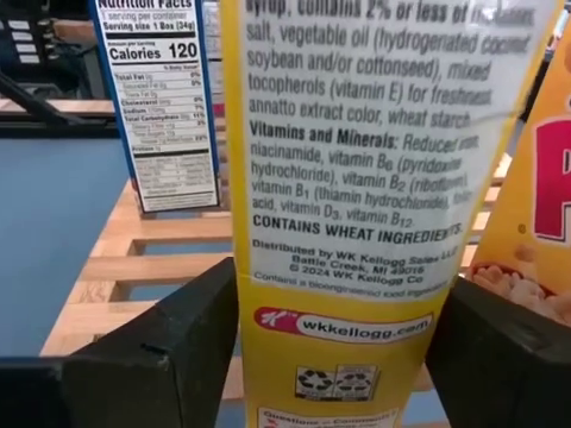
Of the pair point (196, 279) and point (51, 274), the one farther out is point (51, 274).
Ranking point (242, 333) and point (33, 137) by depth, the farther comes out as point (33, 137).
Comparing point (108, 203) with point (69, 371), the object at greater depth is point (108, 203).
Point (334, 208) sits 6.0 cm from the camera.
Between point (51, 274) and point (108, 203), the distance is 13.0 cm.
